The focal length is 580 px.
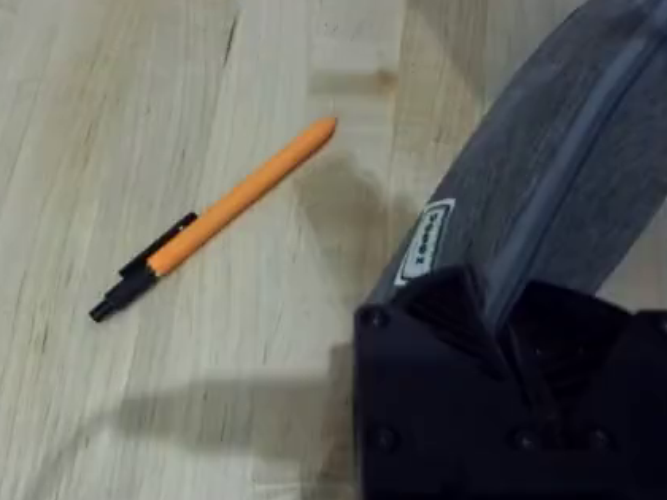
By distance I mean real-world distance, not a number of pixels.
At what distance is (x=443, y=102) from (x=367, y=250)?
0.090 m

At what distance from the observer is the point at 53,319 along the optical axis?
0.864ft

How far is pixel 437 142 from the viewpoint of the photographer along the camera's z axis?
0.957ft

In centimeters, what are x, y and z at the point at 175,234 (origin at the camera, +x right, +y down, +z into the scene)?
(-7.3, -0.7, 27.0)

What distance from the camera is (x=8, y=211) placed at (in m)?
0.279

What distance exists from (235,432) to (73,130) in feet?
0.557

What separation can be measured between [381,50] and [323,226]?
0.105 m

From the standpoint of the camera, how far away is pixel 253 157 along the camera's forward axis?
288 mm

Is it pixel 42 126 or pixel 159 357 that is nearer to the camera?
pixel 159 357

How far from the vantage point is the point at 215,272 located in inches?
10.64

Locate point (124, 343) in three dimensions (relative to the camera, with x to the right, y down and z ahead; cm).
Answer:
(-9.3, 4.2, 26.0)

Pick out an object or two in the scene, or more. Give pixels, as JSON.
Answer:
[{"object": "bag", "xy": [539, 165]}]

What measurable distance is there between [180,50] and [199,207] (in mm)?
91

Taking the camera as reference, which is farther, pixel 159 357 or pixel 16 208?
pixel 16 208

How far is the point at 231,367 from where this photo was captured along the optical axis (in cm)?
25.7

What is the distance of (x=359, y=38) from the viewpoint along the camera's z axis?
31.1 cm

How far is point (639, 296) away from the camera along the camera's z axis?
26.8 cm
